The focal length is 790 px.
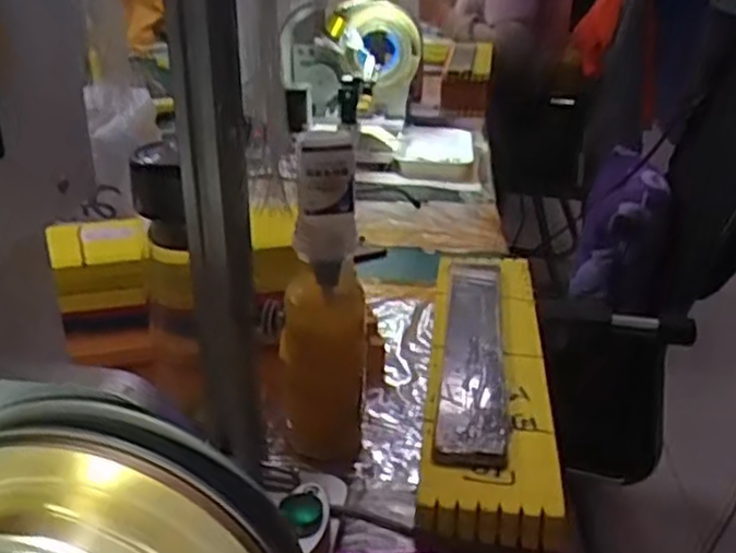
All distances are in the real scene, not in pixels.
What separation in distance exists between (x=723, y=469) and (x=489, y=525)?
158.4cm

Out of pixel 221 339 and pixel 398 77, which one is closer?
pixel 221 339

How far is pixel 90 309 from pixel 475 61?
155.8 cm

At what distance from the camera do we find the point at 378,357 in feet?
2.116

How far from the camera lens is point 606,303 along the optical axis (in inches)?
44.15

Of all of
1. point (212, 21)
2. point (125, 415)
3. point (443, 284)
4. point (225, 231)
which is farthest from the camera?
point (443, 284)

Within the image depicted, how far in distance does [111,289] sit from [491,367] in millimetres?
279

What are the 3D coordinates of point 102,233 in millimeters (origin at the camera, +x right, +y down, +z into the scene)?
(-202, -33, 589)

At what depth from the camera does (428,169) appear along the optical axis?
1.134 metres

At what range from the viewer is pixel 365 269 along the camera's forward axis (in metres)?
0.851

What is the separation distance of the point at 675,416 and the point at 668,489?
17.4 cm

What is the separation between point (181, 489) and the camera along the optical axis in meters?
0.199

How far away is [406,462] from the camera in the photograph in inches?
21.16

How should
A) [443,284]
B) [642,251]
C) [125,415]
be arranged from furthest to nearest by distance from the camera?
[642,251] > [443,284] > [125,415]

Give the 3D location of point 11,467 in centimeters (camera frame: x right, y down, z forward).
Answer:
(-9.4, 5.0, 20.1)

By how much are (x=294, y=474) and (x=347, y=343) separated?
0.087 m

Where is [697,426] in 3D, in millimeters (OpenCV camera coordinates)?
(729, 334, 1777)

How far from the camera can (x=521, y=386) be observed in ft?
1.796

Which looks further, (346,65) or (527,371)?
(346,65)

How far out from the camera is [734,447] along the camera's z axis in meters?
1.789

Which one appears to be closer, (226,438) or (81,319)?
(226,438)

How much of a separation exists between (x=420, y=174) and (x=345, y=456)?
25.81 inches

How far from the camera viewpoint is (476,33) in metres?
2.533
